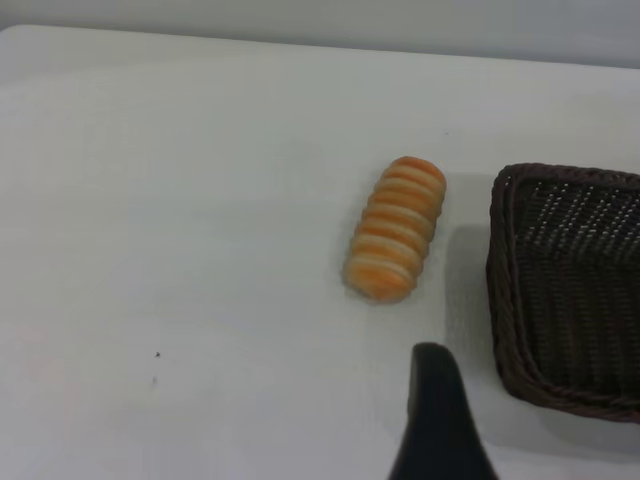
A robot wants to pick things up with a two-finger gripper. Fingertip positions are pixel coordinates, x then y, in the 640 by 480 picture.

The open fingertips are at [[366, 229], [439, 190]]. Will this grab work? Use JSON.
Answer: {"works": false, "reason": "too_narrow"}

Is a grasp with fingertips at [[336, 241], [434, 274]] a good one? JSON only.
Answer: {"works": true}

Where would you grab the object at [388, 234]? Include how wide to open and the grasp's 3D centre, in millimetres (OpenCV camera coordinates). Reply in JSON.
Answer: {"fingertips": [[349, 215], [440, 248]], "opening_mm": 86, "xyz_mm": [60, -14, 544]}

